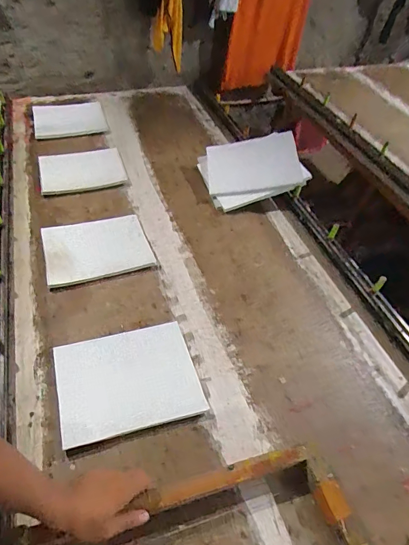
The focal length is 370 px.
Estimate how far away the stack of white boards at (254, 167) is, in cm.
113.8
